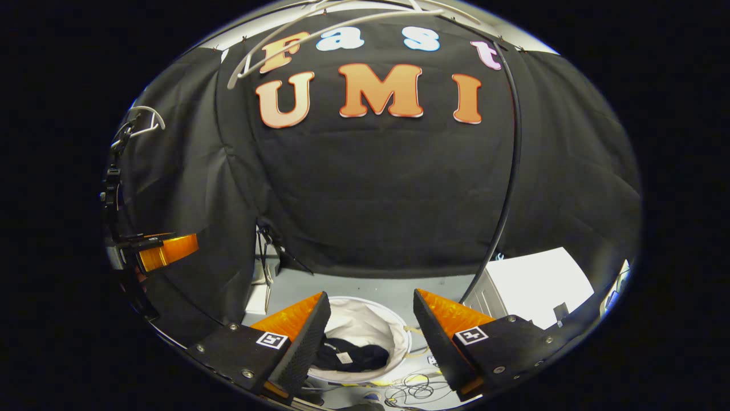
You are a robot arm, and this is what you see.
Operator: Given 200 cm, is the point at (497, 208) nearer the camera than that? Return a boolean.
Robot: True
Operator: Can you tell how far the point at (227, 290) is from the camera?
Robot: 81.2 cm
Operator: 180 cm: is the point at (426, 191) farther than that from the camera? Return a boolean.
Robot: False
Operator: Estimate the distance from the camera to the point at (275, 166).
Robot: 83.2 cm
